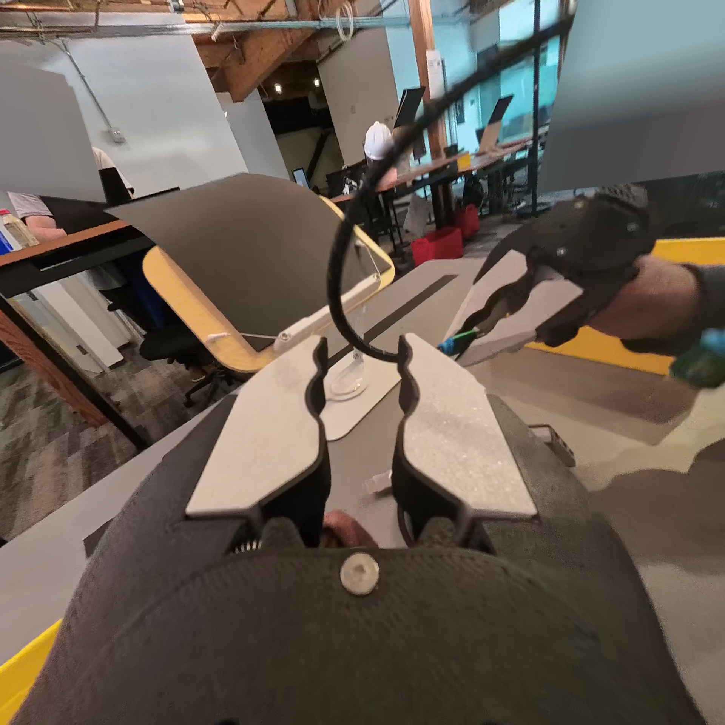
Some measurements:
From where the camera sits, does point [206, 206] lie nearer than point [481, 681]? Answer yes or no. no
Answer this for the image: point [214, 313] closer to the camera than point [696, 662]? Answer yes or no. no
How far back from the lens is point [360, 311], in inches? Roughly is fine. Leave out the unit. 21
